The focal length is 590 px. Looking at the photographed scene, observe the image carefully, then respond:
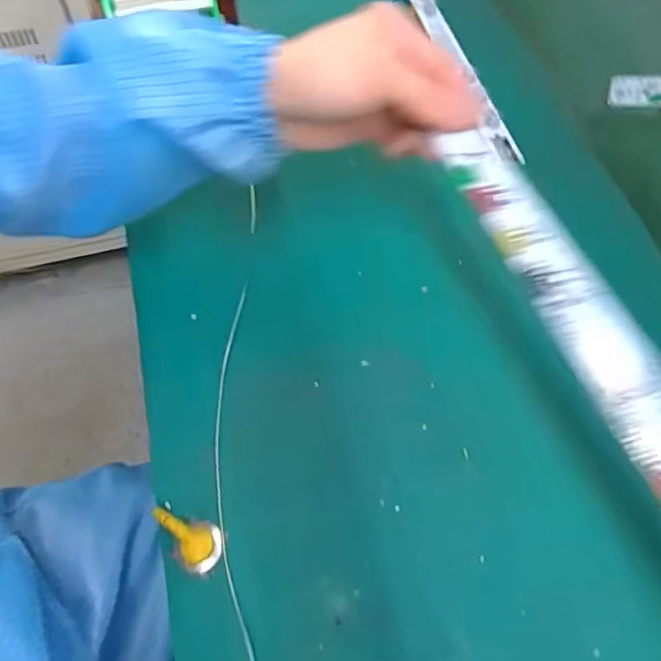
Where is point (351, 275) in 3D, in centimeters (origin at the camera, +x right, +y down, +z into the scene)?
(1.4, -3.9, 38.5)

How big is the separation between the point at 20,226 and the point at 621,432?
0.347 m

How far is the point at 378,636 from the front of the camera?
0.975 ft

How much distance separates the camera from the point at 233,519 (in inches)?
13.20

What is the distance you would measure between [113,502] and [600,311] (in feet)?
1.345

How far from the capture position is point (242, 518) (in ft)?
1.103

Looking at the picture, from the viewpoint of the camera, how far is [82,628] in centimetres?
43.1

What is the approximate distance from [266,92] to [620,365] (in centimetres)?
20.5

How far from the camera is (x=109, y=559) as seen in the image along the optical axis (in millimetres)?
467

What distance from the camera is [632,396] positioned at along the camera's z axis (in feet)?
0.804

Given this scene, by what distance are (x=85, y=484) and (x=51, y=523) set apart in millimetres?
41

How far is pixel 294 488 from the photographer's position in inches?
13.55

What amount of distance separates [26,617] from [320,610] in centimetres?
23.9

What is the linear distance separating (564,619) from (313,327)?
20.5cm

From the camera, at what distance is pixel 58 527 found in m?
0.481

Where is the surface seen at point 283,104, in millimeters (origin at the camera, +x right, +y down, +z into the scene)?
(-24, -114, 284)

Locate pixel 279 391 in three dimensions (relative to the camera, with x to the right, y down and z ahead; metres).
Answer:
(-0.031, 0.035, 0.365)

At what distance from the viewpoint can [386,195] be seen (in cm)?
38.6
